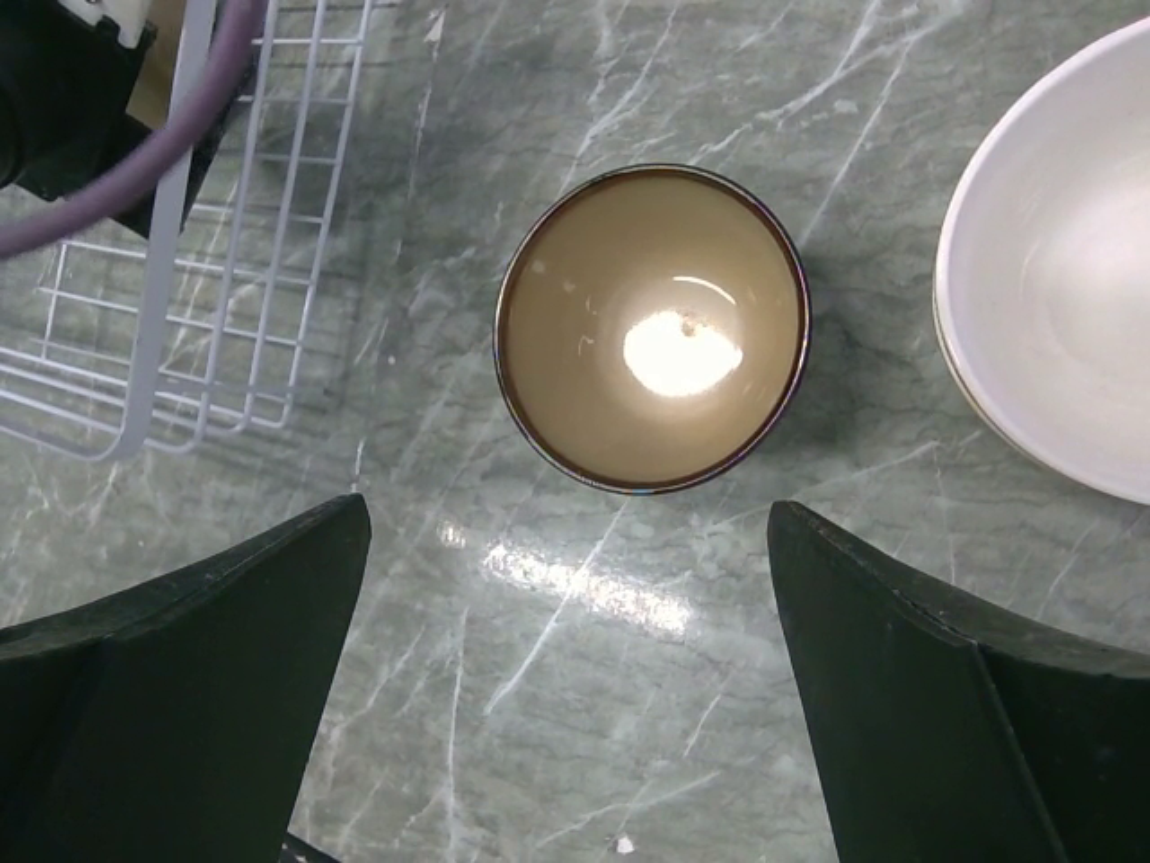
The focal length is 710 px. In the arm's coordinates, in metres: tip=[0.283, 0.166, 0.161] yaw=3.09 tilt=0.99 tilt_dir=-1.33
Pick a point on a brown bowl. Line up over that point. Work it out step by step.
Brown bowl: at (653, 315)
Spot straight below the gripper: (728, 492)
Error right in the picture ≈ -0.027 m
Error up in the picture ≈ 0.072 m
Picture right, in the arm's axes = (cos(yaw), sin(yaw)) = (cos(3.09), sin(3.09)) = (-0.999, 0.052)
Picture up, in the arm's axes = (-sin(yaw), cos(yaw)) = (-0.052, -0.999)
Move = error right * picture right + error up * picture up = -0.027 * (-0.999, 0.052) + 0.072 * (-0.052, -0.999) = (0.023, -0.073) m
New position = tip + move = (0.283, 0.166) + (0.023, -0.073) = (0.306, 0.093) m
Length of the move = sqrt(0.023^2 + (-0.073)^2) = 0.077 m
Lined up before the move (within 0.02 m)? 0.077 >= 0.02, so no
